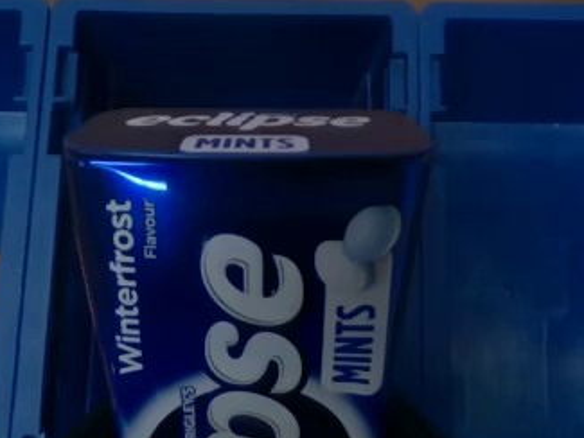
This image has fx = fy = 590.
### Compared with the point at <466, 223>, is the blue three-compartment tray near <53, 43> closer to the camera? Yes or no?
Yes.

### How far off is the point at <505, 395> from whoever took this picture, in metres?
0.217 metres.

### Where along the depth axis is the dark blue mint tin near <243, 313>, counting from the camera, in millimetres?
62 millimetres.

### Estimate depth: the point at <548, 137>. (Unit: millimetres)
232 millimetres.

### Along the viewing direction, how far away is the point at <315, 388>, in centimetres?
6.4 centimetres.

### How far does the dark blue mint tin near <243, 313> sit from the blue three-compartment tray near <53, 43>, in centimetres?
12.3 centimetres.

